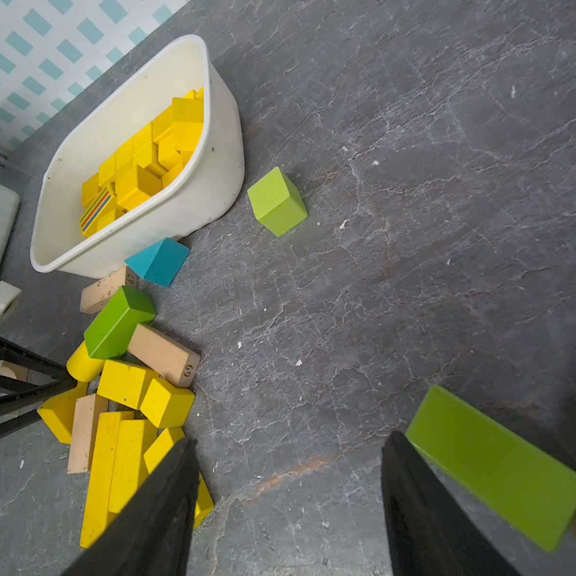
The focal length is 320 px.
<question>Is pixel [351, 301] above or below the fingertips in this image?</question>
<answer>above</answer>
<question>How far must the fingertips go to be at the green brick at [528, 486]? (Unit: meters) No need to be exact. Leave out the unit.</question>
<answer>0.10</answer>
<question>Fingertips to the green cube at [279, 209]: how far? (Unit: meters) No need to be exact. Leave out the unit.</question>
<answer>0.17</answer>
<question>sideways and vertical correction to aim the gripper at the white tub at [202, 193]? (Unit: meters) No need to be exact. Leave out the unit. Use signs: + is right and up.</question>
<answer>[-0.07, 0.03]</answer>
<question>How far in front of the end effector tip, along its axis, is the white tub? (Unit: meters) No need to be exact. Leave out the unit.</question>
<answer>0.20</answer>
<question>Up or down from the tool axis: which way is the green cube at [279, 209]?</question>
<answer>up</answer>
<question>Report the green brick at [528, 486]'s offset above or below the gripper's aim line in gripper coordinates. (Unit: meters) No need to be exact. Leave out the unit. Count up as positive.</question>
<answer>-0.03</answer>
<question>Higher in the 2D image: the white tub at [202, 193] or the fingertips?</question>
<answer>the white tub at [202, 193]</answer>
